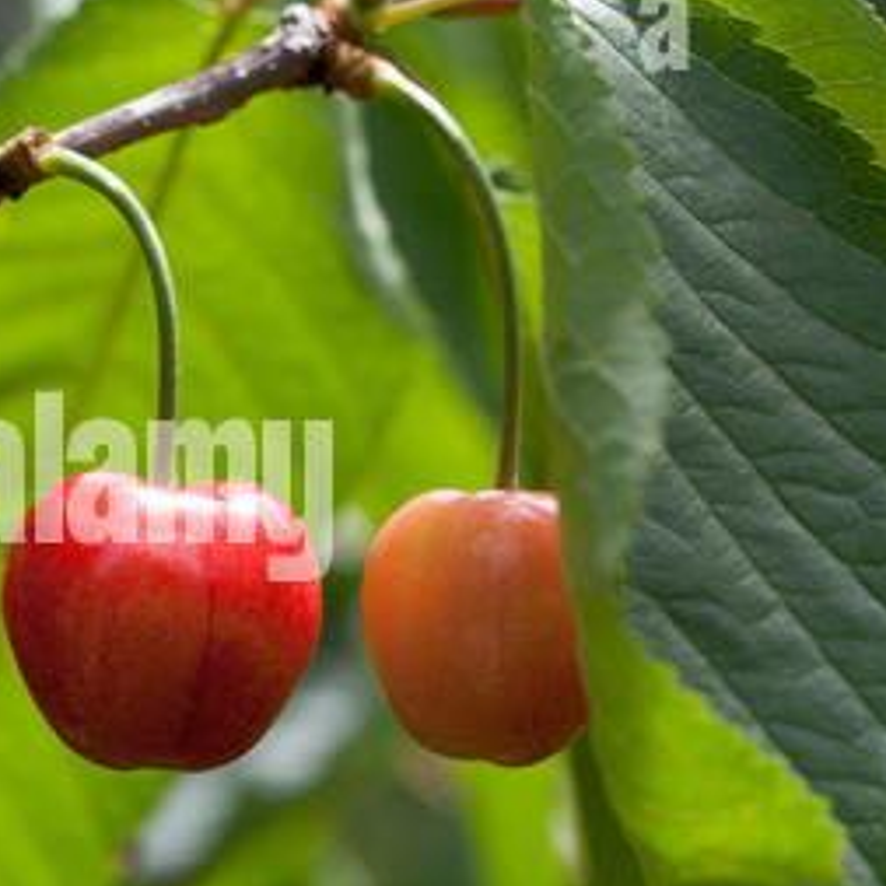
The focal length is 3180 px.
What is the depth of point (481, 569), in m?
0.22
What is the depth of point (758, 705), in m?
0.22
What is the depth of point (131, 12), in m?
0.31
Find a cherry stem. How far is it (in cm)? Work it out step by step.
Pixel: (492, 250)
Edge pixels: (390, 64), (513, 488)
Span in pixels = sqrt((513 - 390)**2 + (488 - 64)**2) = 441 px
Physical span ~ 3.3 cm
Depth = focal length * physical span / span in pixels = 3180 * 3.3 / 441 = 23.8 cm
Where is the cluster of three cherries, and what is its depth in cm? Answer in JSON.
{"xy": [113, 635], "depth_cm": 22.1}
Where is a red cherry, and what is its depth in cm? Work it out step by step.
Pixel: (162, 618)
Edge pixels: (5, 597), (316, 635)
Span in pixels = sqrt((316 - 5)**2 + (635 - 597)**2) = 313 px
Physical span ~ 2.2 cm
Depth = focal length * physical span / span in pixels = 3180 * 2.2 / 313 = 22.4 cm
